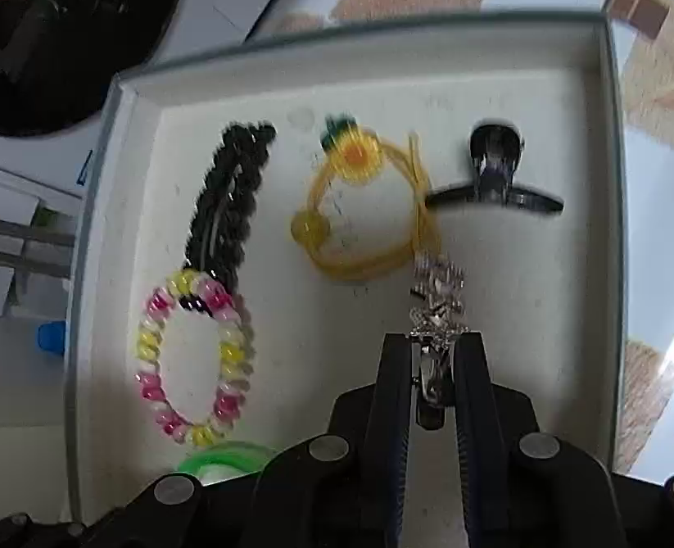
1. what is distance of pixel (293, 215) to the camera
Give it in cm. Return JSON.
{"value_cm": 19.2}
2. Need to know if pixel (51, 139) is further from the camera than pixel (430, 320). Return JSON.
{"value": true}
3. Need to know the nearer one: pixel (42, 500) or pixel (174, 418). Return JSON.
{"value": "pixel (174, 418)"}
